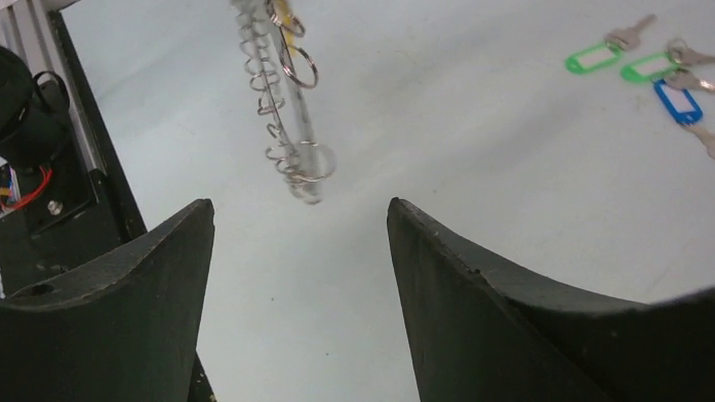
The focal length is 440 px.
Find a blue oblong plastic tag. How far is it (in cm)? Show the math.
Position in the image: (677, 99)
Edge pixels: (666, 84), (694, 123)
Size in the image = √((694 − 666)² + (123 − 84)²) = 48 px
Real size ≈ 4.1 cm
Distance from the camera = focal length × real size / size in the image = 440 × 4.1 / 48 = 37.6 cm
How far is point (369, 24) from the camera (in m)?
0.49
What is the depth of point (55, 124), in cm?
46.1
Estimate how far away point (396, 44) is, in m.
0.46
